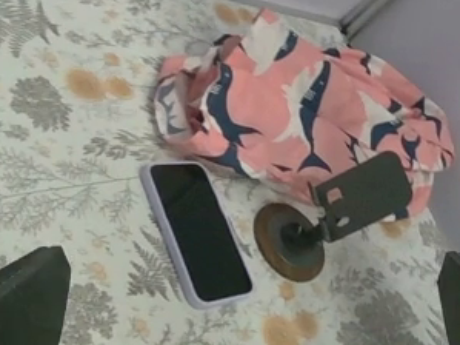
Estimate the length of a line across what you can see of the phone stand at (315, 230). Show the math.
Physical size: about 16.8 cm
Edge pixels: (261, 255), (410, 187)
Size in the image = sqrt((410 - 261)^2 + (255 - 187)^2) = 164 px
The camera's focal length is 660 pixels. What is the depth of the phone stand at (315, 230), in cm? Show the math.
Depth = focal length * physical size / size in the image = 660 * 16.8 / 164 = 67.6 cm
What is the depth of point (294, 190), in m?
0.75
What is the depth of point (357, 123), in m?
0.82
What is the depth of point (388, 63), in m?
1.10
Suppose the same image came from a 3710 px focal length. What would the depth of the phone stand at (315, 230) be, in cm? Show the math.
Depth = focal length * physical size / size in the image = 3710 * 16.8 / 164 = 380.0 cm
